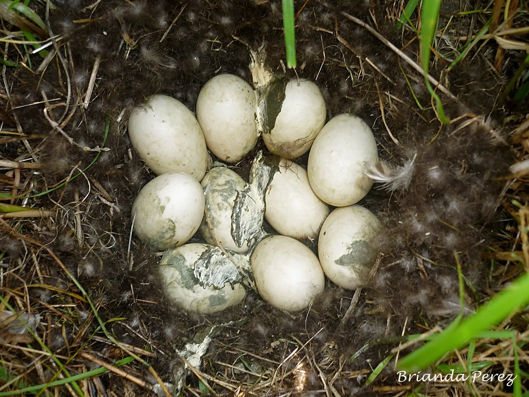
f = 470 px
What's the camera's distance to the white feather at pixel [392, 174]? 10.5 in
The white feather at pixel [392, 174] from the dirty stained egg at pixel [203, 278], distance? 5.0 in
Find the depth of the dirty stained egg at pixel [203, 278]. 11.4 in
Along the viewing direction, how far away is pixel [72, 182]? 10.7 in
Find the distance between pixel [500, 189] and the camera. 9.5 in
What is the distance between the camera and pixel [60, 2]? 10.3 in
